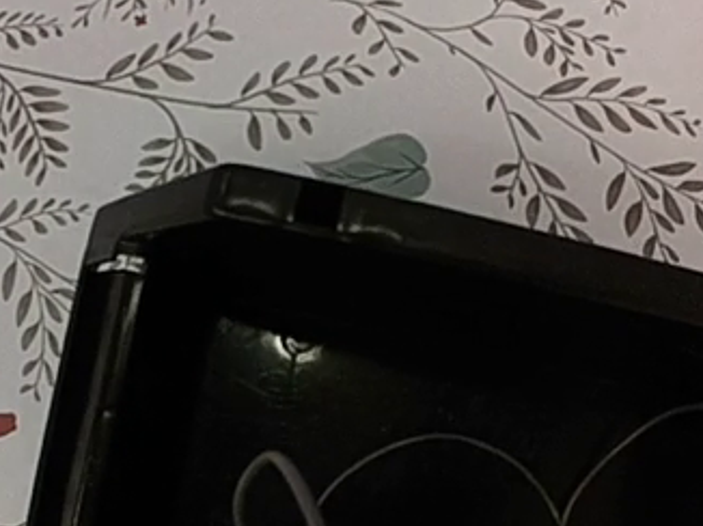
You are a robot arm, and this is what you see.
> Compute the depth of the point at (384,348) in camera coordinates. (in mm) Reply in plain English.
Approximately 181 millimeters.
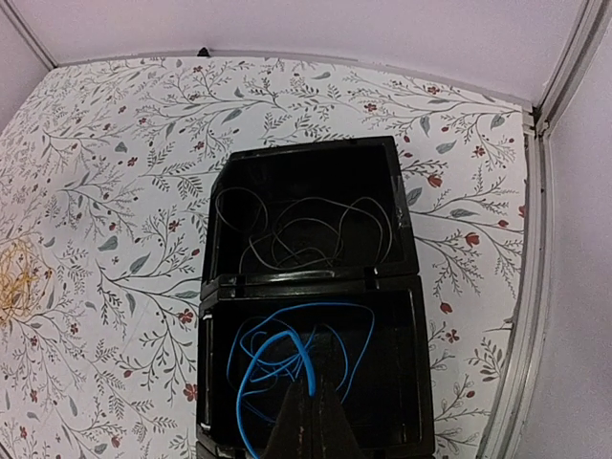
> Compute the depth of the point at (532,346) in camera coordinates. (in mm) Reply in plain English.
Approximately 270 millimeters.
